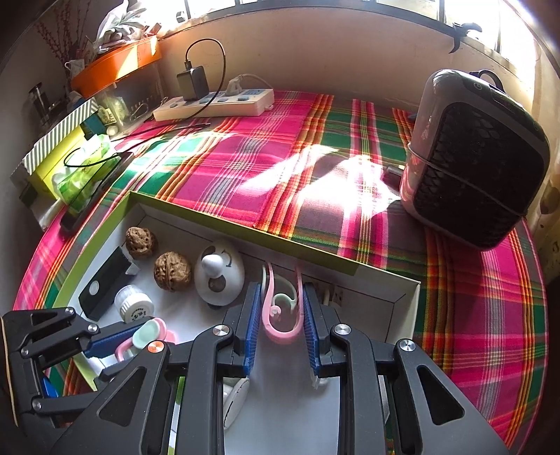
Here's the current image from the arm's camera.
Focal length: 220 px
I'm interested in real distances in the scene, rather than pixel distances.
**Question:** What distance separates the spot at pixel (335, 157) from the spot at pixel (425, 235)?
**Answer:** about 0.126 m

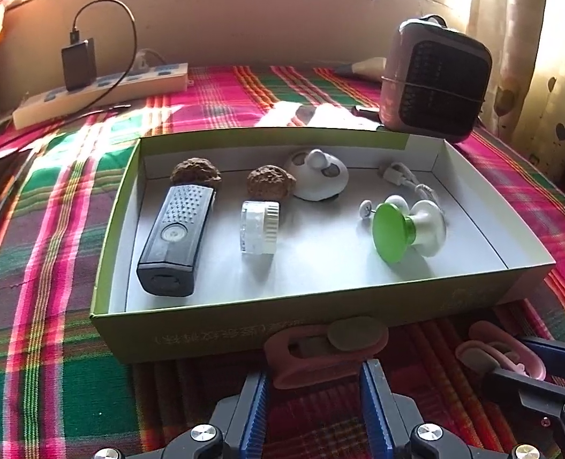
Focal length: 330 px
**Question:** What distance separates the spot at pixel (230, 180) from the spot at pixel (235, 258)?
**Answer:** about 0.074 m

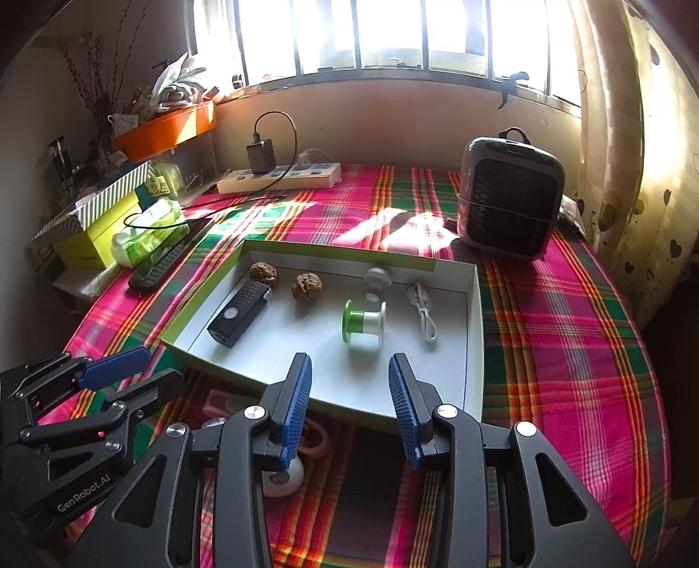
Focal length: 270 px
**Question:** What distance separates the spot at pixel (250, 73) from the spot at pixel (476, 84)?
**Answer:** about 0.518 m

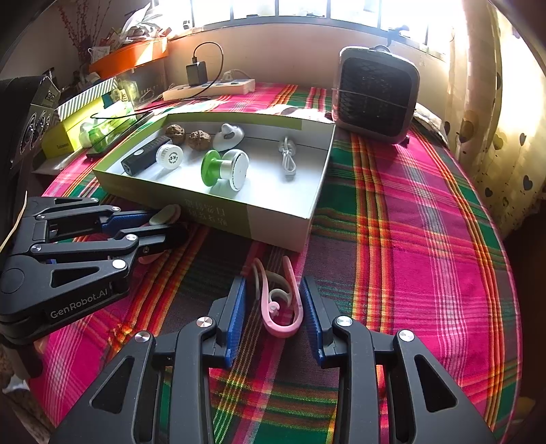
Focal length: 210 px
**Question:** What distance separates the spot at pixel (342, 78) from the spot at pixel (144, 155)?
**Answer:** about 0.266 m

